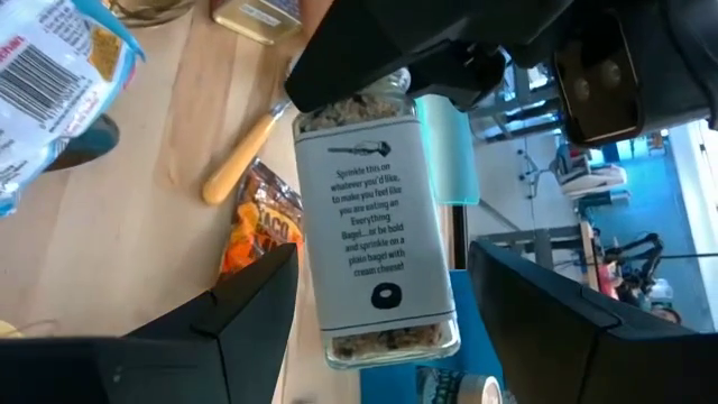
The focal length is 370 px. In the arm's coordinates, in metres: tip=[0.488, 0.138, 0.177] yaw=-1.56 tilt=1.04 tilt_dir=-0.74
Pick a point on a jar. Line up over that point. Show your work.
Jar: pixel (375, 250)
Spot straight below the gripper: (393, 261)
Offset right in the image ≈ -0.004 m
Offset up in the image ≈ 0.004 m
Image right, in the arm's axes = (cos(yaw), sin(yaw)) = (cos(-1.56), sin(-1.56)) = (0.011, -1.000)
Image up, in the arm's axes = (-sin(yaw), cos(yaw)) = (1.000, 0.011)
Move = offset right * image right + offset up * image up = -0.004 * (0.011, -1.000) + 0.004 * (1.000, 0.011) = (0.004, 0.004) m
New position = tip + move = (0.488, 0.138) + (0.004, 0.004) = (0.492, 0.142) m
Distance to move = sqrt(0.004^2 + 0.004^2) = 0.006 m
Lined up to begin with (within 0.02 m)? 0.006 < 0.02, so yes
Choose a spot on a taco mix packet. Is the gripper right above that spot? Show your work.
Taco mix packet: pixel (267, 213)
Spot straight below the gripper: (393, 261)
Offset right in the image ≈ 0.081 m (measured in the arm's xy plane; from this camera angle, the point appears left of the landing spot)
Offset up in the image ≈ 0.067 m
Image right, in the arm's axes = (cos(yaw), sin(yaw)) = (cos(-1.56), sin(-1.56)) = (0.011, -1.000)
Image up, in the arm's axes = (-sin(yaw), cos(yaw)) = (1.000, 0.011)
Move = offset right * image right + offset up * image up = 0.081 * (0.011, -1.000) + 0.067 * (1.000, 0.011) = (0.068, -0.080) m
New position = tip + move = (0.488, 0.138) + (0.068, -0.080) = (0.556, 0.058) m
Distance to move = sqrt(0.068^2 + (-0.080)^2) = 0.105 m
Lined up (within 0.02 m)? 0.105 >= 0.02, so no
